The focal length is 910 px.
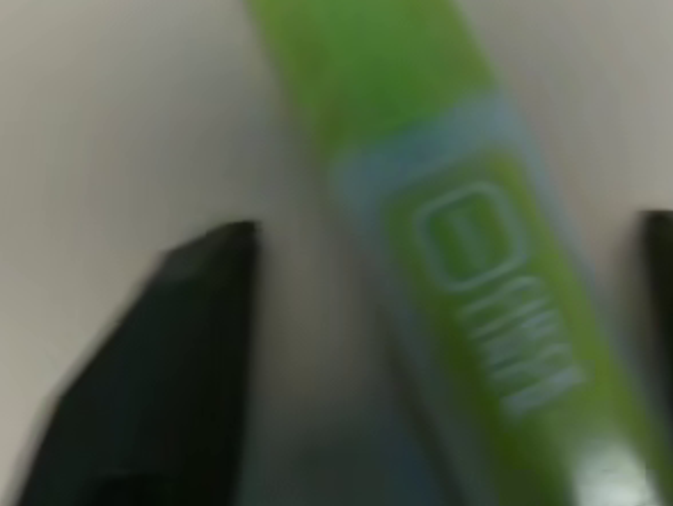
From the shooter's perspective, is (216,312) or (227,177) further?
(227,177)

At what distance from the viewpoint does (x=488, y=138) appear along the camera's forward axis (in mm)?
114

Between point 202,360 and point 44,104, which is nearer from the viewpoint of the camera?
point 202,360

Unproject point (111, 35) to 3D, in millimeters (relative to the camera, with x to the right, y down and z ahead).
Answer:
(-31, -30, 127)

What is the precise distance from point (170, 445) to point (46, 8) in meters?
0.07

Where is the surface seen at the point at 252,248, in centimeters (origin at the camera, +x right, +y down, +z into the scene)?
(-1.0, -0.1, 11.6)

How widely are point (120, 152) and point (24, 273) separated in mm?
21

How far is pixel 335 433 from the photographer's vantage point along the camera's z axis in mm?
119

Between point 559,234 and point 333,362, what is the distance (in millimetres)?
34

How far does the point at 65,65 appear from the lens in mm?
126

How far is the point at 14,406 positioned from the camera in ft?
0.40

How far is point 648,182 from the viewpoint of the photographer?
0.12 meters

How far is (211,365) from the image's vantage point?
94 millimetres

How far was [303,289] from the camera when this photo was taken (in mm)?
122

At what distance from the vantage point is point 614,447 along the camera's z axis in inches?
3.97

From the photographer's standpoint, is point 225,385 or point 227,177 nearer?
point 225,385

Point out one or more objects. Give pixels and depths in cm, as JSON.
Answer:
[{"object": "flat light-green bar", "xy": [413, 124], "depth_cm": 11.5}]
